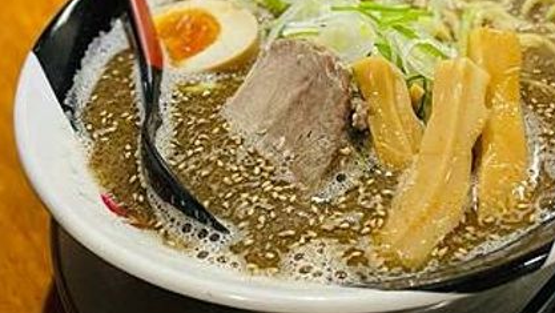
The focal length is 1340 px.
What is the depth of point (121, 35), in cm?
50.4
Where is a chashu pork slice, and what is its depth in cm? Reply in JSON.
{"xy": [293, 111], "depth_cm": 44.2}
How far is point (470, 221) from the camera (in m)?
0.412
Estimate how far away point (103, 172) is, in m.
0.436
